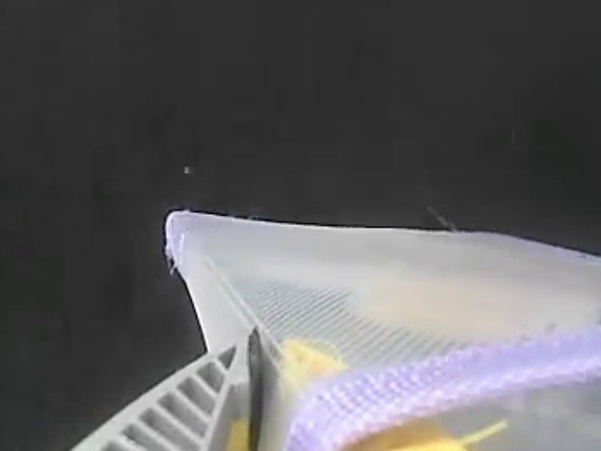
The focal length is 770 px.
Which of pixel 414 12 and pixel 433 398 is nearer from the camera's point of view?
pixel 433 398

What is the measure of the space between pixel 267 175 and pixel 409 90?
0.077 meters

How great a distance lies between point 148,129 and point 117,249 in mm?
55

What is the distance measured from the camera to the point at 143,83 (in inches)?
13.76

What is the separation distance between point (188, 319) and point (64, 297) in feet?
0.165

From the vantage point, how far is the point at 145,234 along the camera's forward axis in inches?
13.07

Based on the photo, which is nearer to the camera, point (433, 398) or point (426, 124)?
point (433, 398)

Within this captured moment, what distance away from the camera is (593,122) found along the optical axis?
1.153 feet

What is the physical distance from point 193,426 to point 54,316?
22.4 centimetres

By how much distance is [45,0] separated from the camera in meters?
0.358

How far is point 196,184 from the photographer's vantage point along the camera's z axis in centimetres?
33.8

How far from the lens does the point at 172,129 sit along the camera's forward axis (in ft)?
1.131

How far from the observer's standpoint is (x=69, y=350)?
12.56 inches

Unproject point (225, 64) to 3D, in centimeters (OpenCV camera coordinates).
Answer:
(-3.3, -7.3, 35.4)

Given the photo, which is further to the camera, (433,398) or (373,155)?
(373,155)

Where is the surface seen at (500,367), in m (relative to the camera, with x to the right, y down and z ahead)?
(0.029, 0.021, 0.111)

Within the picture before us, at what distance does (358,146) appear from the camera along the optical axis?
345 millimetres
